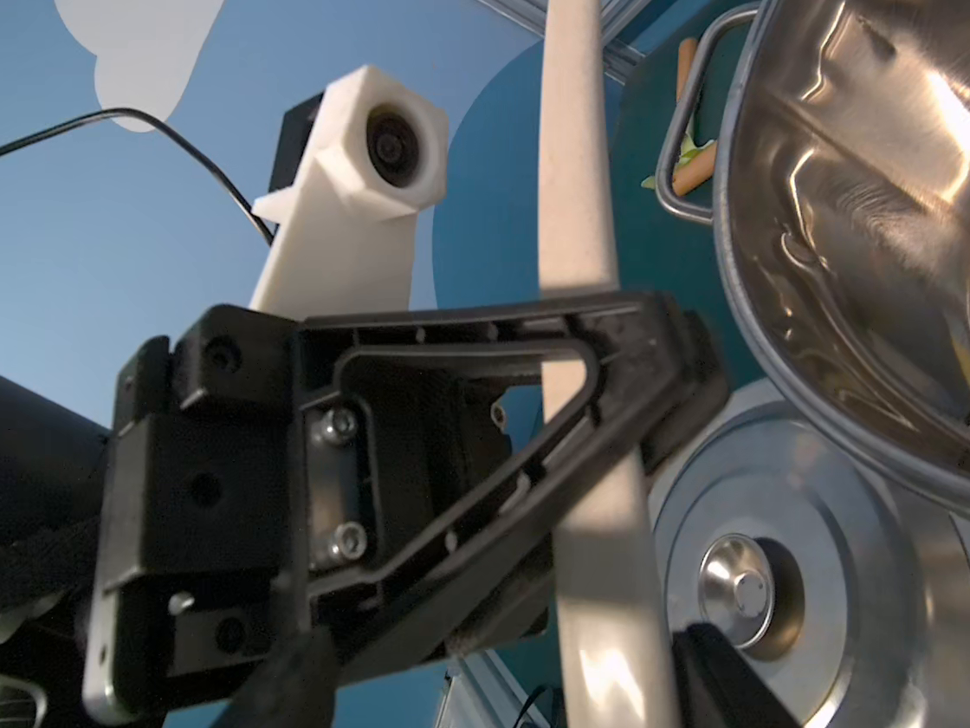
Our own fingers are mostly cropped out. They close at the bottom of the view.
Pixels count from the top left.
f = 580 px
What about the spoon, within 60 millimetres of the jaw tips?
yes
